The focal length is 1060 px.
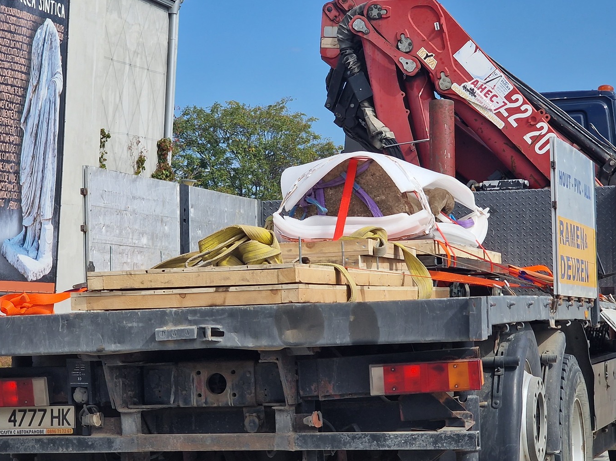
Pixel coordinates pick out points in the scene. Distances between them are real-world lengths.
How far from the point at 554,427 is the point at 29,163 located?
15.0 m

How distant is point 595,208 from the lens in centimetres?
704

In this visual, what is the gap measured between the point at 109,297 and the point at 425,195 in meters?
2.57

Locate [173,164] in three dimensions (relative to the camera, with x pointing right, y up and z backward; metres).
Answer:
(-5.50, 2.71, -43.23)

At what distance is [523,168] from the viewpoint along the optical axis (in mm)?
8399

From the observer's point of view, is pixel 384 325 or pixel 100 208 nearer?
pixel 384 325

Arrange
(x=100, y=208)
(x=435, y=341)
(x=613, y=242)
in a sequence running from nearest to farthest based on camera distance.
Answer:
1. (x=435, y=341)
2. (x=100, y=208)
3. (x=613, y=242)

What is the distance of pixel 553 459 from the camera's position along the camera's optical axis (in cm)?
542

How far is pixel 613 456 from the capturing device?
904 centimetres

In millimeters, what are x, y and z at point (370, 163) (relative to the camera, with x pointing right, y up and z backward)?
(383, 410, -6519)

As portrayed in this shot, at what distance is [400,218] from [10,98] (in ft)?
45.4

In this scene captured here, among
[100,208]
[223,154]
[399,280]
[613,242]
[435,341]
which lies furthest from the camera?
[223,154]

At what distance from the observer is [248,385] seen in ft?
14.9

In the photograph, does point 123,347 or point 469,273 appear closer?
point 123,347

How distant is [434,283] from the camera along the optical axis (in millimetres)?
5585

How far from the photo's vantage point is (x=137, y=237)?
6435 millimetres

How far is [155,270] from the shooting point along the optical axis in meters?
4.80

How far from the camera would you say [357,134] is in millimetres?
8747

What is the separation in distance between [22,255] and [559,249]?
14524 mm

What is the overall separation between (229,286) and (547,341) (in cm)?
190

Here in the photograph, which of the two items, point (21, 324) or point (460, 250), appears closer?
point (21, 324)

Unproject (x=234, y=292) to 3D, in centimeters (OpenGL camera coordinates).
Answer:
(-31, -26, -452)

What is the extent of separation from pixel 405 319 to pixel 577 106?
19.7 ft
